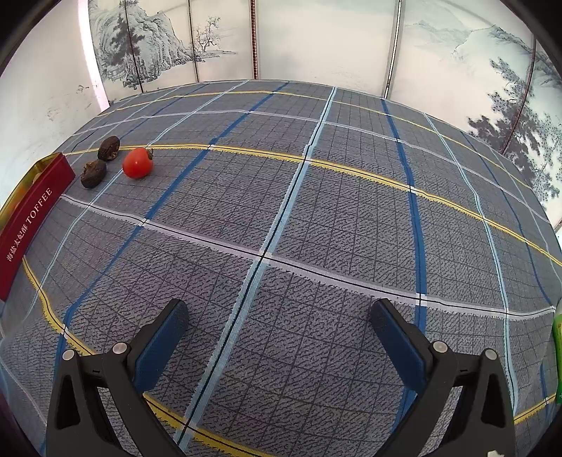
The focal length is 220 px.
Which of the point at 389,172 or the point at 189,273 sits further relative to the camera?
the point at 389,172

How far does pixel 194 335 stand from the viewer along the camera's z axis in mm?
103

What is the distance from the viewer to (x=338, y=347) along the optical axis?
0.101 m

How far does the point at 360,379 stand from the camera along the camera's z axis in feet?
0.294

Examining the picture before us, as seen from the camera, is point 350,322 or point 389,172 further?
point 389,172

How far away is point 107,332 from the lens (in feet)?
0.319

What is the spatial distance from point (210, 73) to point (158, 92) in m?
0.541

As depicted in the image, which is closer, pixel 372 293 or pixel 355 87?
pixel 372 293

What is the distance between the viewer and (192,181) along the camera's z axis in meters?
0.176

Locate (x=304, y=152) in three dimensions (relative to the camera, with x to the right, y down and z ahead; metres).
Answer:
(0.024, -0.088, 0.202)

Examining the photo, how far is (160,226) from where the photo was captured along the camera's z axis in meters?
0.147

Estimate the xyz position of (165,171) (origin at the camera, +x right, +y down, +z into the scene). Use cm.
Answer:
(-11.5, -7.1, 19.0)

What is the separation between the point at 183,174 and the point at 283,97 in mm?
245

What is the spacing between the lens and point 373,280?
123 mm

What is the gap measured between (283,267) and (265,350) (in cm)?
5.0

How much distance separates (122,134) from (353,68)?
71.8 cm

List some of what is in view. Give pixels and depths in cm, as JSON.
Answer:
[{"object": "tomato", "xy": [138, 163], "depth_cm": 17.0}]

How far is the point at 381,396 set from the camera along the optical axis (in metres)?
0.082
